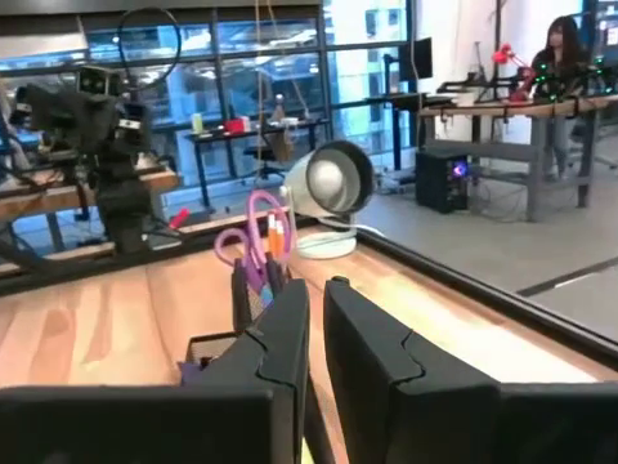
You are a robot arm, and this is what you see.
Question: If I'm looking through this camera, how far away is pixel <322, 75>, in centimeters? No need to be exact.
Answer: 502 centimeters

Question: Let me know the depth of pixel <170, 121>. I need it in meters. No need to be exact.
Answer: 4.81 meters

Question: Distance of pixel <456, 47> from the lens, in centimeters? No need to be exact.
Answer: 446 centimeters

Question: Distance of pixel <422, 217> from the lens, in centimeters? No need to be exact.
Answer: 358 centimeters

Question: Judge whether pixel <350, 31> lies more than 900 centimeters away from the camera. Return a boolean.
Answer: False

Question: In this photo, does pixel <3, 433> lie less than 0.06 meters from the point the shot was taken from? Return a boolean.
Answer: True

